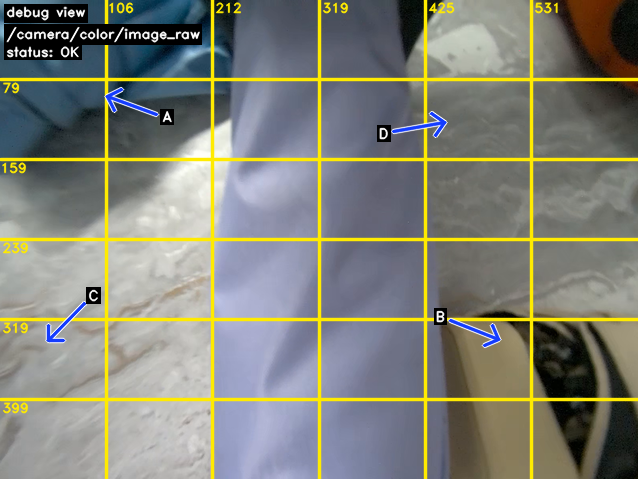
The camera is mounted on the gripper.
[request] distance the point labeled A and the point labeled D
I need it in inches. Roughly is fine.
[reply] 5 inches
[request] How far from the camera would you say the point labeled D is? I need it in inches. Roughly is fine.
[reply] 4 inches
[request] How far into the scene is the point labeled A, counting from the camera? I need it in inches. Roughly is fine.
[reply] 4 inches
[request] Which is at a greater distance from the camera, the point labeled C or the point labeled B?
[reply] the point labeled C
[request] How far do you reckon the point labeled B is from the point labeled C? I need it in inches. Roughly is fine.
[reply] 6 inches
